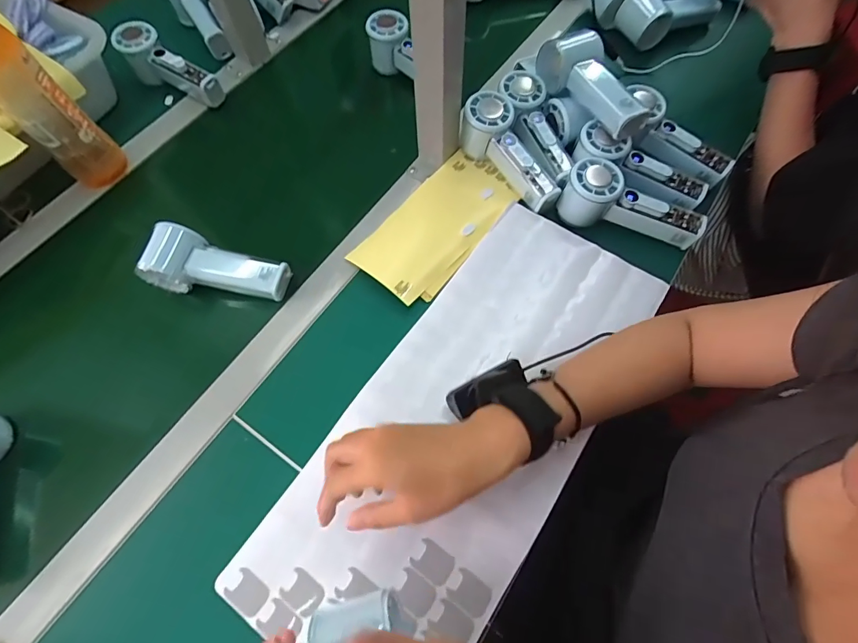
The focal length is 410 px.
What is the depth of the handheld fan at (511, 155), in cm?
48.9
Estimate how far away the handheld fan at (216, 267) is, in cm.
44.5
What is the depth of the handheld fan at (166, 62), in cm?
56.6
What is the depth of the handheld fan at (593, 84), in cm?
48.2
